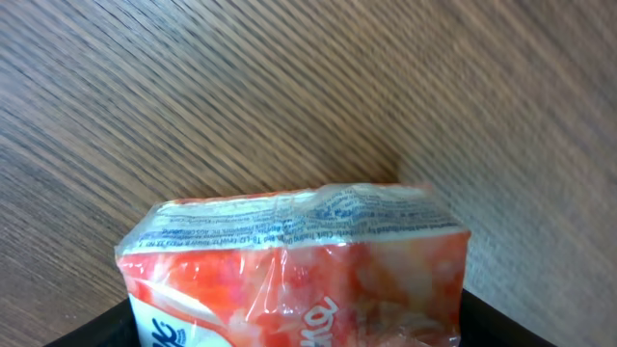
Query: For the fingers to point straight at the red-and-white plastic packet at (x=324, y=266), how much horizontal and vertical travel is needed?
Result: 0.004 m right, 0.030 m up.
